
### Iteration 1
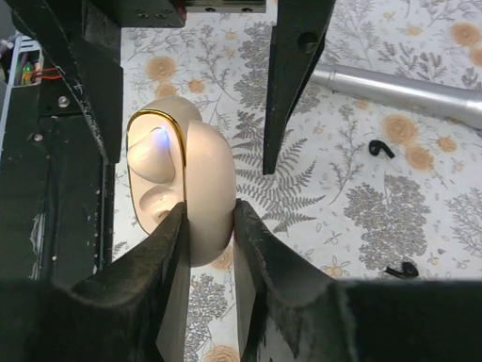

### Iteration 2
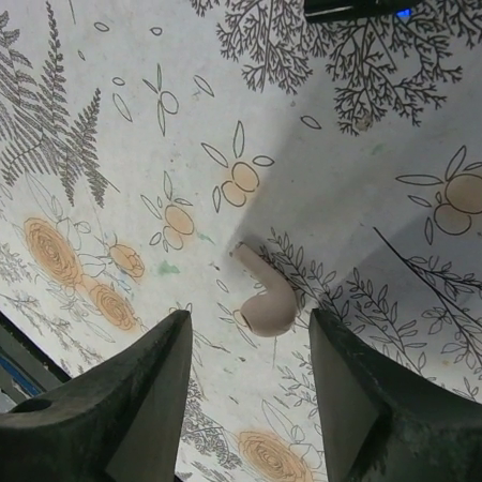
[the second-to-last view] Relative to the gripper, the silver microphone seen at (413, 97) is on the right.
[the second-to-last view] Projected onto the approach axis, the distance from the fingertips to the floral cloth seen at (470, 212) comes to one hundred fifty-two millimetres.
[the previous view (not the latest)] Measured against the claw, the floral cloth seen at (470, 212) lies right.
